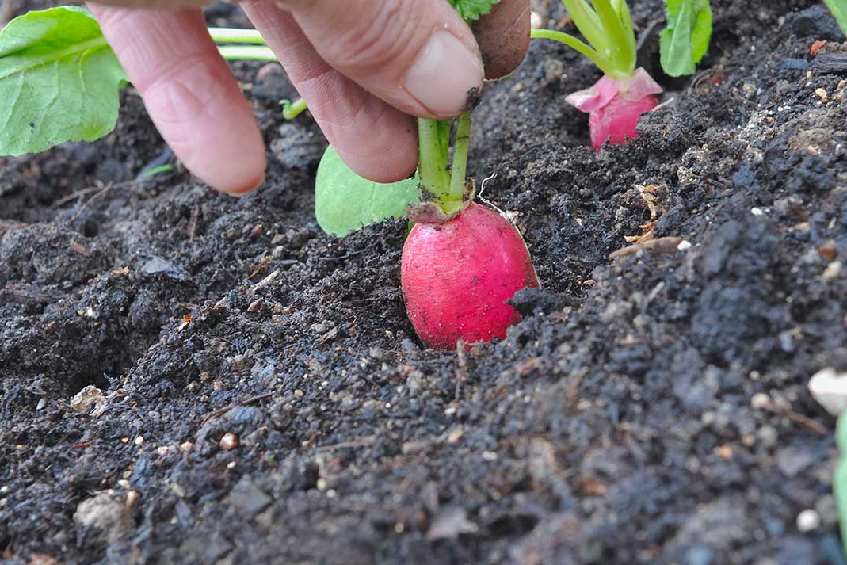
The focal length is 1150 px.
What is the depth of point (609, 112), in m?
0.299
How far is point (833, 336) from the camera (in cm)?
19.5
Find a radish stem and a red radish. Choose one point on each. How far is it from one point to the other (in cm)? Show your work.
Radish stem: at (460, 158), depth ≈ 24.9 cm
Red radish: at (463, 278), depth ≈ 24.6 cm
Offset in the image plane ≈ 2.6 cm
Depth offset = 24.9 − 24.6 = 0.3 cm
Total distance = √(offset in the image plane² + depth offset²) = √(2.6² + 0.3²) = 2.6 cm
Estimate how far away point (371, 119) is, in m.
0.251
